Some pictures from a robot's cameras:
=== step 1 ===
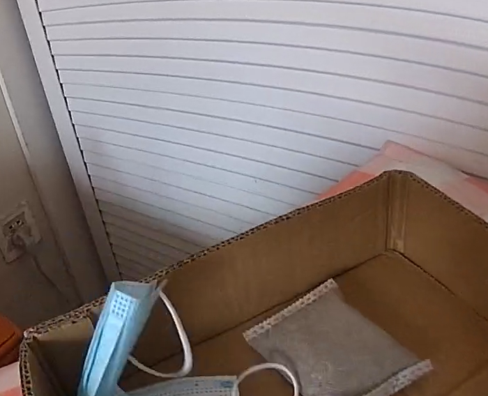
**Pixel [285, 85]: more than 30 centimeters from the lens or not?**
Yep

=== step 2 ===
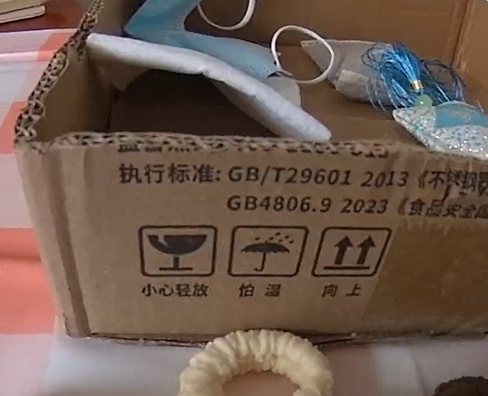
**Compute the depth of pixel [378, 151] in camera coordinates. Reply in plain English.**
Maybe 12.1 centimeters.

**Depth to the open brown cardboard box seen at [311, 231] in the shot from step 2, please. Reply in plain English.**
That's 13.4 centimeters.

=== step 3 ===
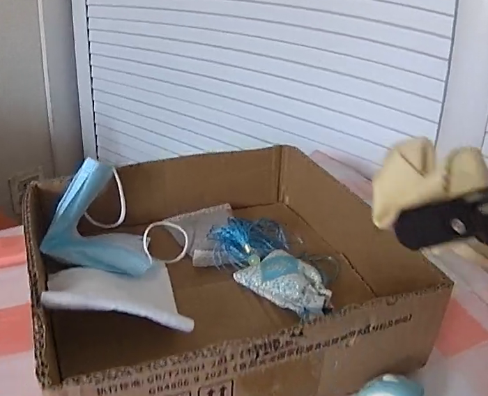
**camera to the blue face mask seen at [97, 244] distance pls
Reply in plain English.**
The camera is 39.5 centimeters from the blue face mask seen at [97, 244].

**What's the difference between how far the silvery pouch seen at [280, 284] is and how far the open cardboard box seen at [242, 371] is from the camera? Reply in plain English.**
I'd say 10.4 centimeters.

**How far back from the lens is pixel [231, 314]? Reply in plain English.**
Roughly 35.8 centimeters.

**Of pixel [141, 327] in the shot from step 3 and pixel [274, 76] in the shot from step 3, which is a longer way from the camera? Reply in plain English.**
Farther: pixel [274, 76] in the shot from step 3

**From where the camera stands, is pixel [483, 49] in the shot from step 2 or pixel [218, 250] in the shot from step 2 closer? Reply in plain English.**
That's pixel [218, 250] in the shot from step 2.

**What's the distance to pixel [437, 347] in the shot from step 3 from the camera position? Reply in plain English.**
About 36.2 centimeters.

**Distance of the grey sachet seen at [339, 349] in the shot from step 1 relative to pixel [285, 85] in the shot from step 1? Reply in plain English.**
Just about 34.3 centimeters.

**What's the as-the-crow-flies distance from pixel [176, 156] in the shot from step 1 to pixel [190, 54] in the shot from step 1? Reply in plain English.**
I get 16.3 centimeters.

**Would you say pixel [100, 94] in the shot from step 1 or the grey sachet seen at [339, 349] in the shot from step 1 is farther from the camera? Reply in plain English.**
Pixel [100, 94] in the shot from step 1 is the more distant one.

